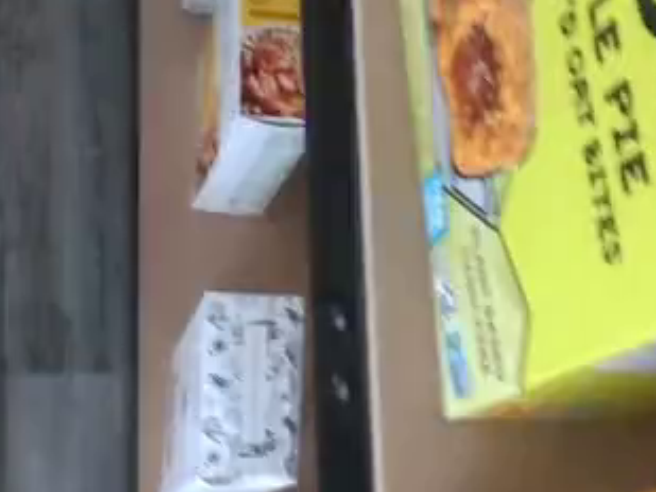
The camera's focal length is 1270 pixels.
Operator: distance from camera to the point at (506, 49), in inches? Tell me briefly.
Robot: The point at (506, 49) has a depth from the camera of 11.7 in.
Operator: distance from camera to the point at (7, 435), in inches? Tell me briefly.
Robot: The point at (7, 435) has a depth from the camera of 39.4 in.
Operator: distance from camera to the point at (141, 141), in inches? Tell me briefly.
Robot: The point at (141, 141) has a depth from the camera of 40.4 in.
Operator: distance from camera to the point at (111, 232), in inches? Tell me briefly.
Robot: The point at (111, 232) has a depth from the camera of 42.3 in.
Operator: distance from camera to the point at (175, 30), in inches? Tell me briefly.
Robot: The point at (175, 30) has a depth from the camera of 41.8 in.
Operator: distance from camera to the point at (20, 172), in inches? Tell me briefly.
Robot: The point at (20, 172) has a depth from the camera of 42.2 in.
